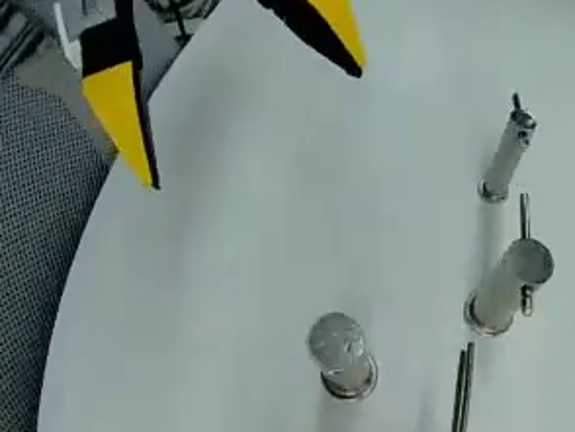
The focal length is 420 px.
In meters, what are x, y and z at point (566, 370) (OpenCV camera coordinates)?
(0.134, 0.076, 0.160)

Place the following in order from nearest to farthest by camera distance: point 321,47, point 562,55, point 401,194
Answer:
point 321,47, point 401,194, point 562,55

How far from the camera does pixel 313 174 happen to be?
247mm

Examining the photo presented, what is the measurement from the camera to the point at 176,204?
10.03 inches

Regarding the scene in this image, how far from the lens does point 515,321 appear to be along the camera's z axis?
0.587ft

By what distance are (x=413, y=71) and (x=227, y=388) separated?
245mm

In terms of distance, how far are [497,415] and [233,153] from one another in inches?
8.51

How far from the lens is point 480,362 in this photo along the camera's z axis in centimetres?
17.3

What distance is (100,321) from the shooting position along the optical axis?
224 millimetres

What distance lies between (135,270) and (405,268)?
0.16m

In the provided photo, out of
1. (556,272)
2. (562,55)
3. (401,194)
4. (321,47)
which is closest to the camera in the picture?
(321,47)

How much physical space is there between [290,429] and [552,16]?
0.42 metres

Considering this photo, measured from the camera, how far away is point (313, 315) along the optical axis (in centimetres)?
20.2

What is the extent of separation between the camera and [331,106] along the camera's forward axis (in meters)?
0.28

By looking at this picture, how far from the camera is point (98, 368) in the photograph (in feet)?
0.69

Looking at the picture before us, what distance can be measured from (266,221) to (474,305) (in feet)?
0.40

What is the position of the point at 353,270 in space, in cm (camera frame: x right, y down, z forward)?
(3.4, 2.8, 21.0)

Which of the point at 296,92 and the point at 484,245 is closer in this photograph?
the point at 484,245

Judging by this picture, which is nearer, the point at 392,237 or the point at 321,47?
the point at 321,47

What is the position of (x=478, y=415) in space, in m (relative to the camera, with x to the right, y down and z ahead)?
(0.084, 0.092, 0.160)

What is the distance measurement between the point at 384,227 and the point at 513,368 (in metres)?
0.10

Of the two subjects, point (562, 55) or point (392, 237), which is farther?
point (562, 55)

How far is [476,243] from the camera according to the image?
20.6cm
